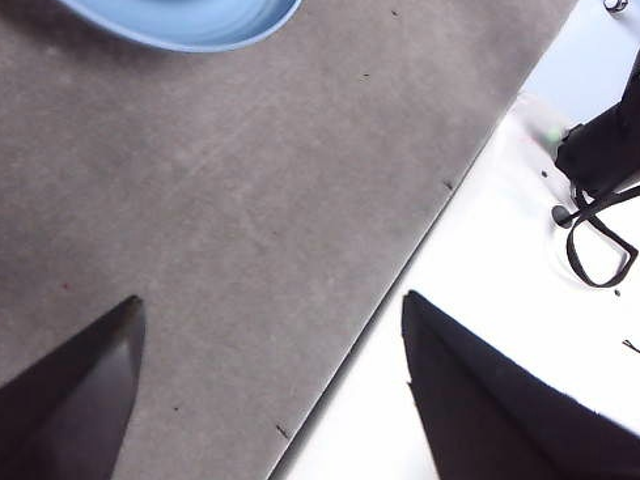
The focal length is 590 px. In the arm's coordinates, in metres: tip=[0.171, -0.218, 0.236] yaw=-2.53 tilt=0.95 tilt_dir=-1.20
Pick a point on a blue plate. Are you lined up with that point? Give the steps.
Blue plate: at (229, 17)
Where the gripper would land if lowered vertically: (140, 442)
Offset right in the picture ≈ 0.025 m
Offset up in the picture ≈ 0.266 m
Picture right, in the arm's axes = (cos(yaw), sin(yaw)) = (cos(-2.53), sin(-2.53)) = (-0.819, -0.574)
Picture up, in the arm's axes = (-sin(yaw), cos(yaw)) = (0.574, -0.819)
Move = offset right · picture right + offset up · picture up = 0.025 · (-0.819, -0.574) + 0.266 · (0.574, -0.819) = (0.132, -0.232) m
Goal = tip + move = (0.171, -0.218) + (0.132, -0.232) = (0.303, -0.450) m
Distance to move = √(0.132² + (-0.232)²) = 0.267 m
Lined up (within 0.02 m)? 0.267 ≥ 0.02, so no
